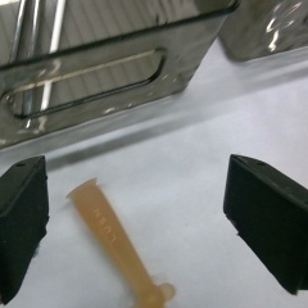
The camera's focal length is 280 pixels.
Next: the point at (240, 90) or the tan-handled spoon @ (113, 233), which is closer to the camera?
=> It looks like the tan-handled spoon @ (113, 233) is nearer.
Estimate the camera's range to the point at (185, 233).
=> I'd say 17.3 centimetres.
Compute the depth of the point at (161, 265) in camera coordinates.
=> Somewhere near 16.5 centimetres.
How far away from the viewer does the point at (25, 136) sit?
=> It's 16.1 centimetres away.
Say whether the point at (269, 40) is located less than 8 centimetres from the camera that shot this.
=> no
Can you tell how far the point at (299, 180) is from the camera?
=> Looks like 19.8 centimetres.
